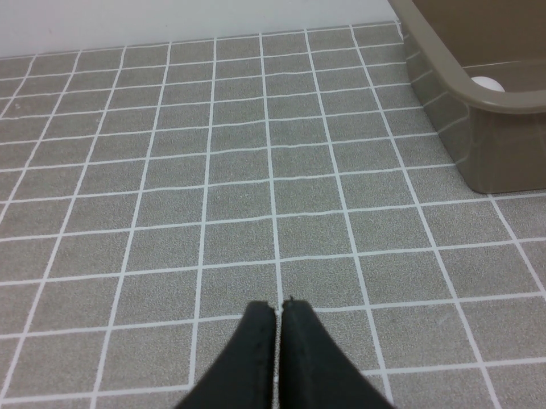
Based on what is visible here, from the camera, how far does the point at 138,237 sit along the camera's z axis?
1.097 ft

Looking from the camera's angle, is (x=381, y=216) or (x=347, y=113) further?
(x=347, y=113)

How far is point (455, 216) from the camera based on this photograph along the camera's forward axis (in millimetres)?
336

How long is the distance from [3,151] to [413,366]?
350mm

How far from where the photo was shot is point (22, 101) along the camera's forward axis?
0.472 m

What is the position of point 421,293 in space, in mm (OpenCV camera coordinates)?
(84, 50, 291)

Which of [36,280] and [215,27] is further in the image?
[215,27]

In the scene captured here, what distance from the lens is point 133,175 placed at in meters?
0.383

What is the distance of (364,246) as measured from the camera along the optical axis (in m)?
0.320

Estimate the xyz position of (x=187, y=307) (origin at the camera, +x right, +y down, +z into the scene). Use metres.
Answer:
(-0.049, 0.059, 0.291)

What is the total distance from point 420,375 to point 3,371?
213 mm

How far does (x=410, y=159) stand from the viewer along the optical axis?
15.07 inches

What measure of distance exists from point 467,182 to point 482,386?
0.145 meters

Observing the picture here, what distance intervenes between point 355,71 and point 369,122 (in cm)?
8.9

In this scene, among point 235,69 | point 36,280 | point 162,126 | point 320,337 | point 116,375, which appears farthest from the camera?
point 235,69

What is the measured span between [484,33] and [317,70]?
5.83 inches

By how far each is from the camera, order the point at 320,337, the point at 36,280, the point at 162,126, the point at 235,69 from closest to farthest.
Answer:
the point at 320,337, the point at 36,280, the point at 162,126, the point at 235,69

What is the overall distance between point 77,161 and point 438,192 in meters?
0.271

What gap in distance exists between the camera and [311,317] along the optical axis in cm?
10.4

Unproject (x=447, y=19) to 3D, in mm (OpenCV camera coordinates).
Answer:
(148, -158, 444)

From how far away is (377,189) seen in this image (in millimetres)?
360

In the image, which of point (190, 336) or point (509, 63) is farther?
point (509, 63)

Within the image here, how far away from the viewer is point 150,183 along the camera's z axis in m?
0.376
